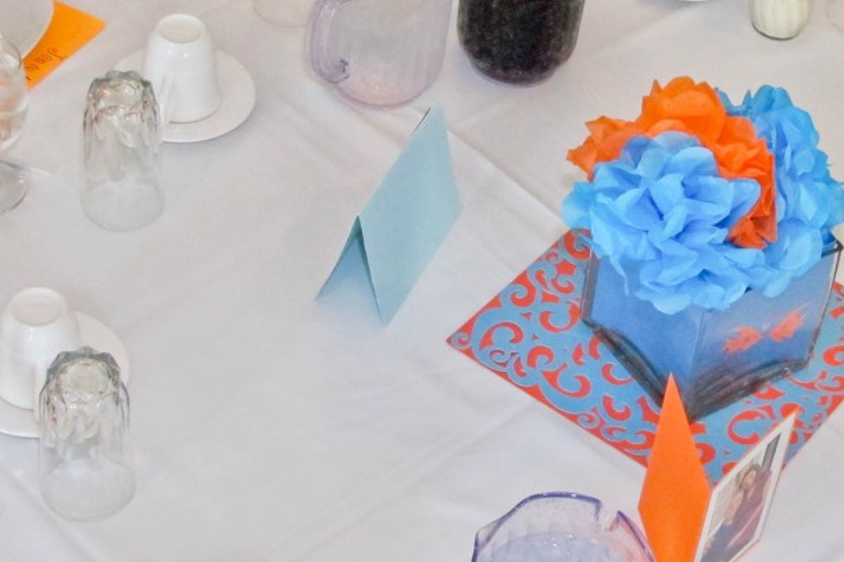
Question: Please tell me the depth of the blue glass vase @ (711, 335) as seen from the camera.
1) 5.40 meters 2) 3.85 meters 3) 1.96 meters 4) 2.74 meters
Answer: 3)

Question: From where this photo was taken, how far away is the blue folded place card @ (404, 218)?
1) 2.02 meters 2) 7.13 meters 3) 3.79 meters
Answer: 1)

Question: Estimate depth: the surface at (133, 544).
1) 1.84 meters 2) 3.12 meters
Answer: 1)

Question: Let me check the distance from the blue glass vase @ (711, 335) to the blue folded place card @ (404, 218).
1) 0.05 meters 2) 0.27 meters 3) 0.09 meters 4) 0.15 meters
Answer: 2)

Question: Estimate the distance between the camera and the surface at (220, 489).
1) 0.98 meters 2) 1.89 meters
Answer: 2)

